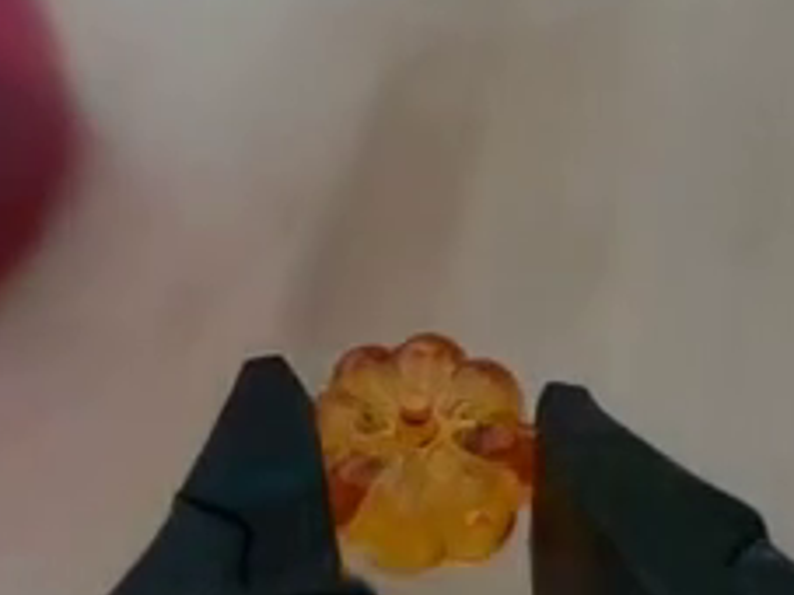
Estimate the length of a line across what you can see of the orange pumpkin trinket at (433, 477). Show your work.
Real size ≈ 2.2 cm
Opposite edges: (411, 338), (448, 566)
Size in pixels = √((448 − 411)² + (566 − 338)²) = 231 px
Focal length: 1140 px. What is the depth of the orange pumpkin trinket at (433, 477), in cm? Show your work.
Distance = focal length × real size / size in pixels = 1140 × 2.2 / 231 = 10.9 cm
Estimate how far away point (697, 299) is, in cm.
16.7
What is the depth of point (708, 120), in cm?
19.1
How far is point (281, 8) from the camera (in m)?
0.240
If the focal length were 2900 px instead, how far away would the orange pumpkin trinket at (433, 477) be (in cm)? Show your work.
Distance = focal length × real size / size in pixels = 2900 × 2.2 / 231 = 27.6 cm
